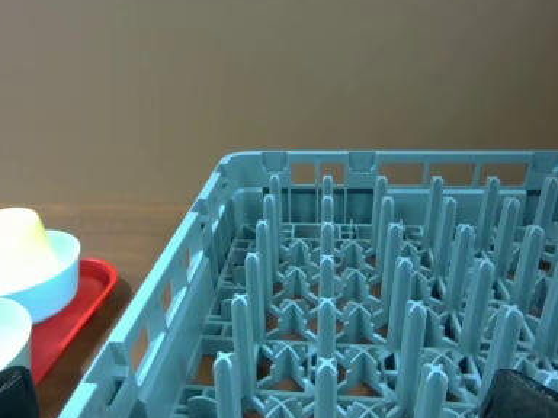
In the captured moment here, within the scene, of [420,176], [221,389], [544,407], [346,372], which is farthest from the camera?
[420,176]

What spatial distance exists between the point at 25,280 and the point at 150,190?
0.839 feet

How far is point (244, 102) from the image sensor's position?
573 millimetres

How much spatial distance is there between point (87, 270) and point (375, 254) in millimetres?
287

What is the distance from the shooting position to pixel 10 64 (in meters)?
0.57

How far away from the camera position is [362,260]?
1.462ft

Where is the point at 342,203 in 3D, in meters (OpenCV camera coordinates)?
(0.066, -0.005, 0.498)

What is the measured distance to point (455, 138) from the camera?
574mm

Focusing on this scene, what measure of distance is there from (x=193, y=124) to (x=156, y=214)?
12.5cm

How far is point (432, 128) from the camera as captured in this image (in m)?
0.57

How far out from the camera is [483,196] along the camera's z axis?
1.498ft

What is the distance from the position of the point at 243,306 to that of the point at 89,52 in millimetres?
429

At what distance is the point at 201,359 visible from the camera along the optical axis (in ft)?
1.15

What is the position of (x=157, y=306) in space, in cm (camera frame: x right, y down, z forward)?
(-7.1, 5.7, 27.2)

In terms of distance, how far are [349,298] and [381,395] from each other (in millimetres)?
110

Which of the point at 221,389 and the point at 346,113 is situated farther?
the point at 346,113

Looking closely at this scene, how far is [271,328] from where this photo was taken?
382mm

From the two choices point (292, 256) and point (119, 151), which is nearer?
point (292, 256)

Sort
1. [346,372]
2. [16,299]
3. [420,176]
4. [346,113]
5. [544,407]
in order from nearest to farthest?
[544,407] → [346,372] → [16,299] → [420,176] → [346,113]

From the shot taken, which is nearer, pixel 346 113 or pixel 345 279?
pixel 345 279

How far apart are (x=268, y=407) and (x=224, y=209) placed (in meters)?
0.19

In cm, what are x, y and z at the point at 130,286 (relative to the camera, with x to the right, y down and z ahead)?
(-14.5, 7.6, 45.3)

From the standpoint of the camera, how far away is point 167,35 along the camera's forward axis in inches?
21.56
